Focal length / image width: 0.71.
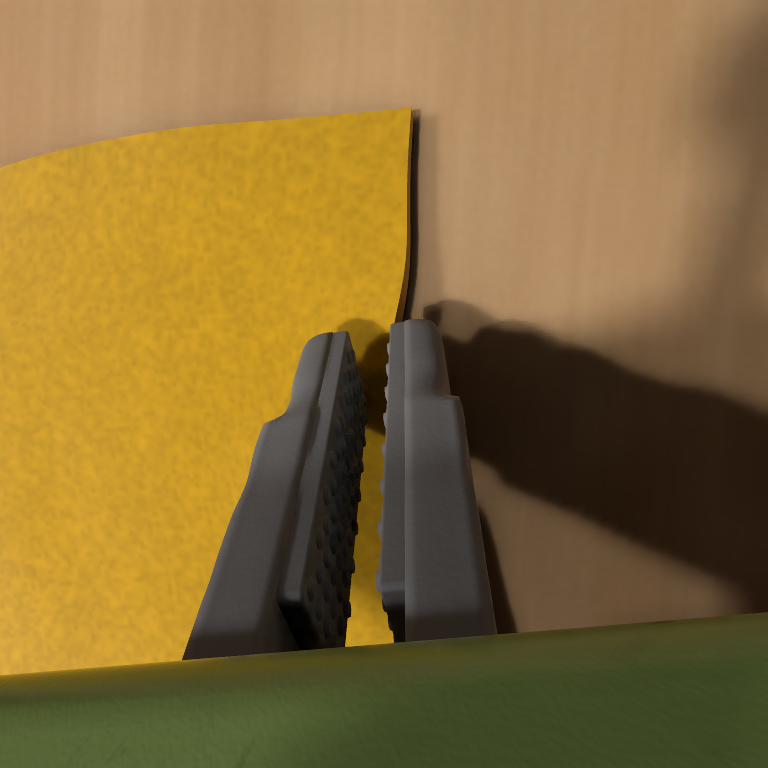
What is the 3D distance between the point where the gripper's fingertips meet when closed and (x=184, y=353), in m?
0.052

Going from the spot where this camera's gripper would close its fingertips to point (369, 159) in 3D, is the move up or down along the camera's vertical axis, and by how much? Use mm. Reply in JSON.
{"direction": "up", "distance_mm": 41}

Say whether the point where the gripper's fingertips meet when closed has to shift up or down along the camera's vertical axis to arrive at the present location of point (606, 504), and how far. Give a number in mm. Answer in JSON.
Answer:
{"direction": "down", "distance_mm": 43}

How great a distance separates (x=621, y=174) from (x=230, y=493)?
125mm

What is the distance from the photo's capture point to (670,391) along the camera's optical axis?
12.9 centimetres

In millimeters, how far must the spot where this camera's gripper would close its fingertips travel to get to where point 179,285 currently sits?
55

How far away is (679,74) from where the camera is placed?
0.420 feet

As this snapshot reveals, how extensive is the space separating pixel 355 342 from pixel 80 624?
109mm

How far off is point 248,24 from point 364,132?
47 mm

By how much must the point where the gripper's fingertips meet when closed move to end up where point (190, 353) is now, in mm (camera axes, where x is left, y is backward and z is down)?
(50, -1, 6)

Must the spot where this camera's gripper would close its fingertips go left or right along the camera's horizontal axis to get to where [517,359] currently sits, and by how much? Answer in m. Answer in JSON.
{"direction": "right", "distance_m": 0.034}

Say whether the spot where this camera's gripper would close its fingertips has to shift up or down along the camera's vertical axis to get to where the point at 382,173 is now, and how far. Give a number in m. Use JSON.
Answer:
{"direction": "up", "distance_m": 0.038}

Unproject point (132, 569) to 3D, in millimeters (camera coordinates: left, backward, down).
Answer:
(68, -150, 50)

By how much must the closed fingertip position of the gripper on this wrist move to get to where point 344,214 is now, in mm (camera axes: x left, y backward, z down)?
(9, 8, -28)

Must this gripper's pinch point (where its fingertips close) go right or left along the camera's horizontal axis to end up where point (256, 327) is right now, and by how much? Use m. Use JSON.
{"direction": "left", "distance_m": 0.032}

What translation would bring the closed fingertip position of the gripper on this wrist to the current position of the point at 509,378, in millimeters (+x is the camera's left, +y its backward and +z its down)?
(-32, 10, 12)

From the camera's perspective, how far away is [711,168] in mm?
127

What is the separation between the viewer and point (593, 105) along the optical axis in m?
0.132

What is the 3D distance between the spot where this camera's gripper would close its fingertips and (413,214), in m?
0.031

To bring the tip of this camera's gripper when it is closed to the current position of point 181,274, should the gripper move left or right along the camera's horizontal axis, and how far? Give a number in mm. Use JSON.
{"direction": "left", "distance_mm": 53}
